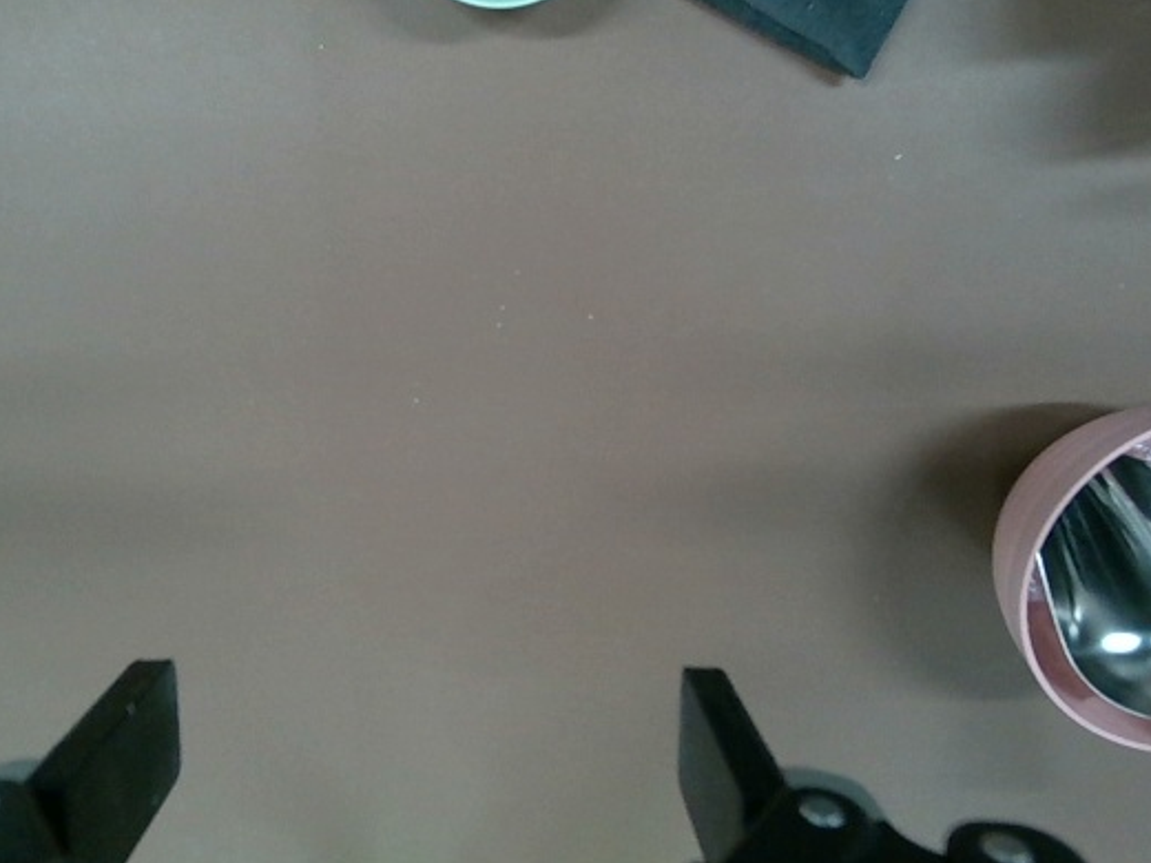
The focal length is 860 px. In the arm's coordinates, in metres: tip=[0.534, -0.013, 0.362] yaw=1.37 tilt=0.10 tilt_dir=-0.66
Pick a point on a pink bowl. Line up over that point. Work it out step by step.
Pink bowl: at (1079, 454)
Going straight down, the gripper lands at: (496, 350)
Offset right in the image ≈ 0.308 m
Offset up in the image ≈ -0.042 m
Image right, in the arm's axes = (cos(yaw), sin(yaw)) = (cos(1.37), sin(1.37)) = (0.199, 0.980)
Image up, in the arm's axes = (-sin(yaw), cos(yaw)) = (-0.980, 0.199)
Move = offset right × image right + offset up × image up = 0.308 × (0.199, 0.980) + (-0.042) × (-0.980, 0.199) = (0.102, 0.293) m
Goal = tip + move = (0.534, -0.013) + (0.102, 0.293) = (0.636, 0.280) m
Length of the move = √(0.102² + 0.293²) = 0.310 m
Lined up already (within 0.02 m)? 0.310 ≥ 0.02, so no
